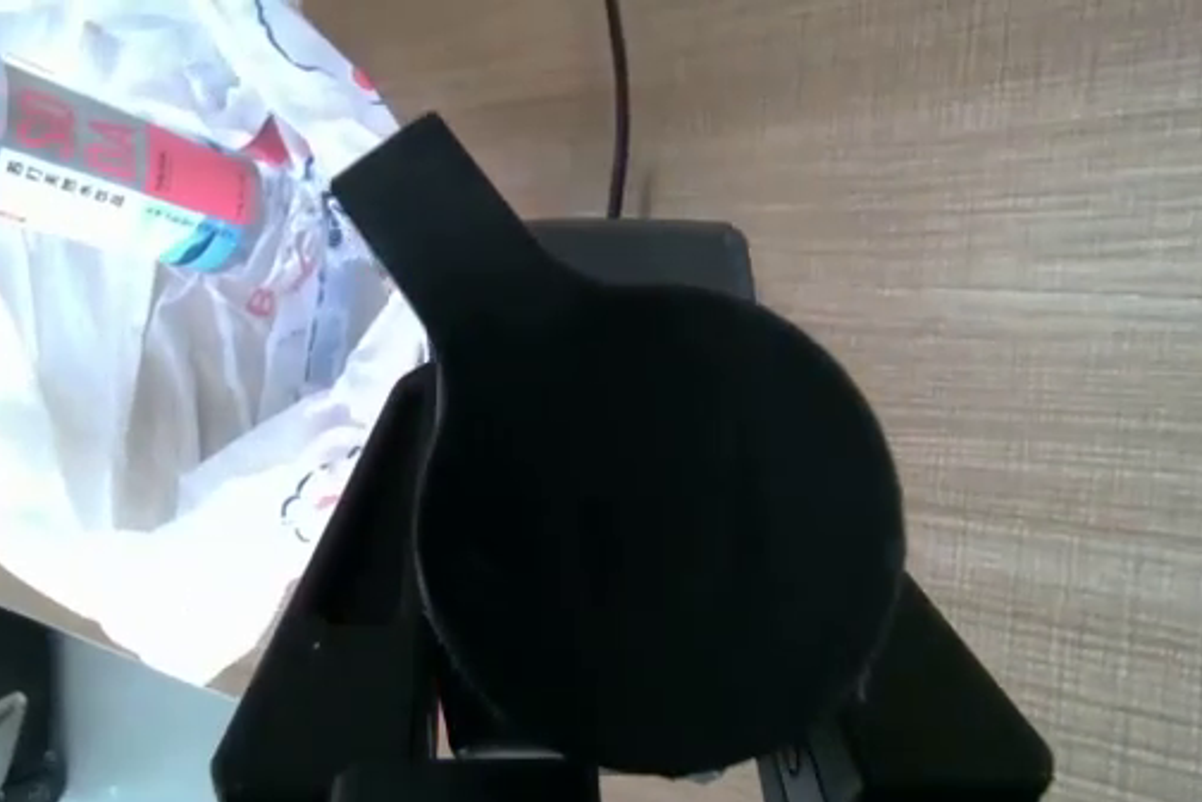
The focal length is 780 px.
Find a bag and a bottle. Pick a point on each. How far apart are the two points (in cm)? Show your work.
Bag: at (177, 390), depth ≈ 43.1 cm
Bottle: at (8, 146), depth ≈ 26.3 cm
Offset in the image plane ≈ 7.7 cm
Depth offset = 43.1 - 26.3 = 16.8 cm
Total distance = sqrt(offset in the image plane^2 + depth offset^2) = sqrt(7.7^2 + 16.8^2) = 18.5 cm
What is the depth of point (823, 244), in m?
0.26
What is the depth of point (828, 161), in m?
0.26
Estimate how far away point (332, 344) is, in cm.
36.1
